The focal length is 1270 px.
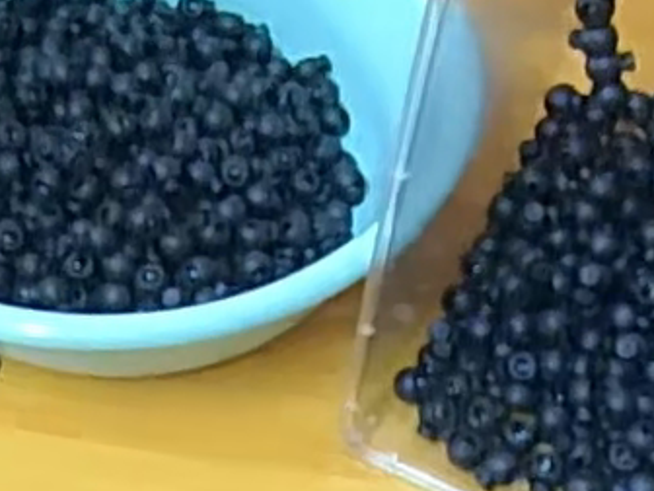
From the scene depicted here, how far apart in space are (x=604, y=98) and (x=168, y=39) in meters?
0.211

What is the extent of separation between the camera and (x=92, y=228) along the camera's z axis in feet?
1.763

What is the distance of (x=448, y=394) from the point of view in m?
0.531

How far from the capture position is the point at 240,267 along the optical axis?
540 millimetres

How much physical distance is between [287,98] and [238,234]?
0.086 meters

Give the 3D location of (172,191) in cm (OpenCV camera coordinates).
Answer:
(-6.7, -2.3, 54.7)

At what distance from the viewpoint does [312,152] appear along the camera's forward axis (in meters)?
0.597

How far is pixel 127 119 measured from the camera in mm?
564

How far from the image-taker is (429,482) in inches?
20.48

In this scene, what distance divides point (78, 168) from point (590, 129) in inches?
8.46

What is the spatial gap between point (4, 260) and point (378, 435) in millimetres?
176

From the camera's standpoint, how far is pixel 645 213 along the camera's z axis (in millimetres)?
538

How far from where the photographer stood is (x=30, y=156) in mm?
547

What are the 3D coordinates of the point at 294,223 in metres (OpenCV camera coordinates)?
(-0.015, -0.010, 0.563)

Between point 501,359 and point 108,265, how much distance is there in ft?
0.557

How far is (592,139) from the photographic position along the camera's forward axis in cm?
53.7

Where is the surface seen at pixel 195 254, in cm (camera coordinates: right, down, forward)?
(-5.6, 0.4, 53.7)

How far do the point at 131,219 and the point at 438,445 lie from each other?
0.160 metres
